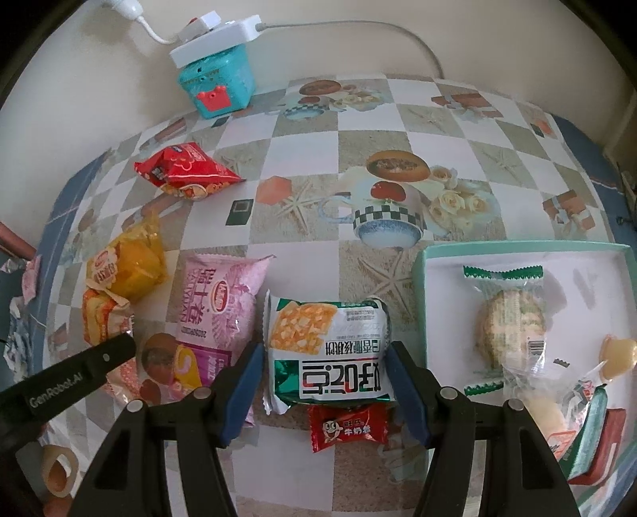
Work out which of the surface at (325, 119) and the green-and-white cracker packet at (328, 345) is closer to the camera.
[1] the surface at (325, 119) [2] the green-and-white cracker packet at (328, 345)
[2]
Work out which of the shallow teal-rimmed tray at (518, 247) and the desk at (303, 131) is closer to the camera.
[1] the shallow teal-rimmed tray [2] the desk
[1]
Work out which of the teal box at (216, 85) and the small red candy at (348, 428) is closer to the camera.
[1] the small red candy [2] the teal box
[1]
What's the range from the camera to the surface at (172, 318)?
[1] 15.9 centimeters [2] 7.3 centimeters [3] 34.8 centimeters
[1]
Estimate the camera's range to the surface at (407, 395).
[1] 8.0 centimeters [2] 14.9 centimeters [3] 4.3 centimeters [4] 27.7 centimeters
[1]
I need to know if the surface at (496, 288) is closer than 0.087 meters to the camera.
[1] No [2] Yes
[1]
